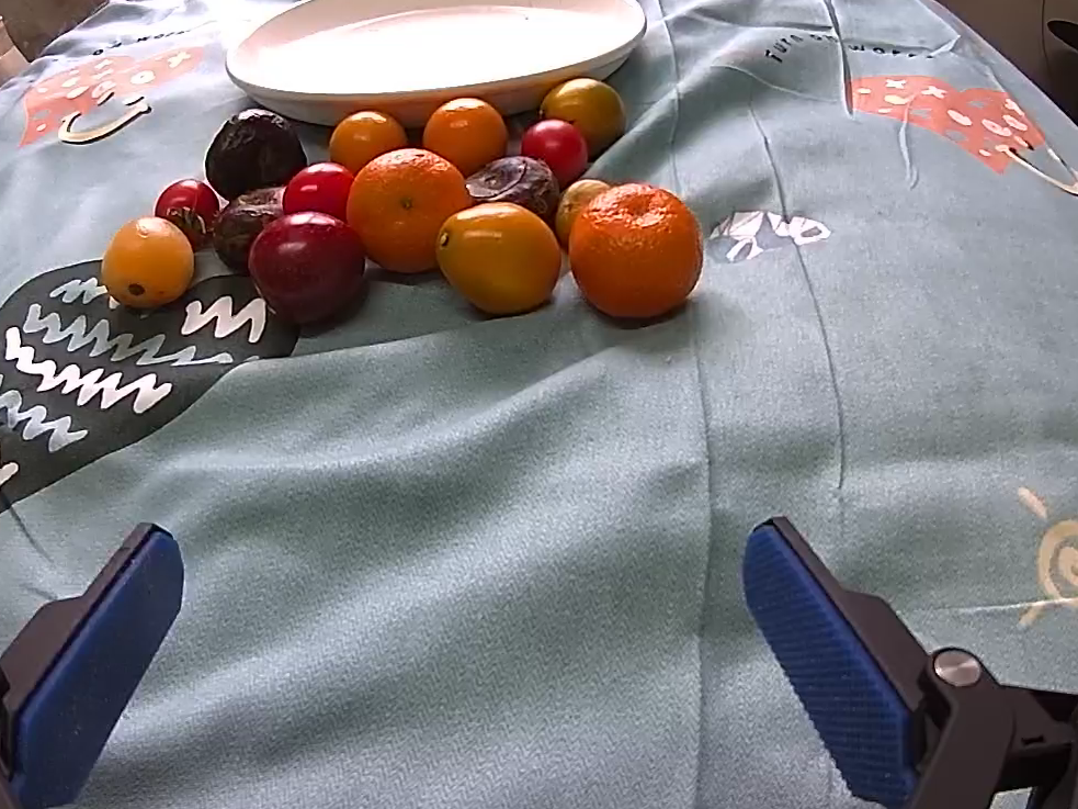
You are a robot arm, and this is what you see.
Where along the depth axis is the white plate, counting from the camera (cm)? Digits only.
42.2
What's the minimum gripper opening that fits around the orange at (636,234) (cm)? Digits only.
4.5
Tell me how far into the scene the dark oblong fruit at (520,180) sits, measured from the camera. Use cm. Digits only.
26.0
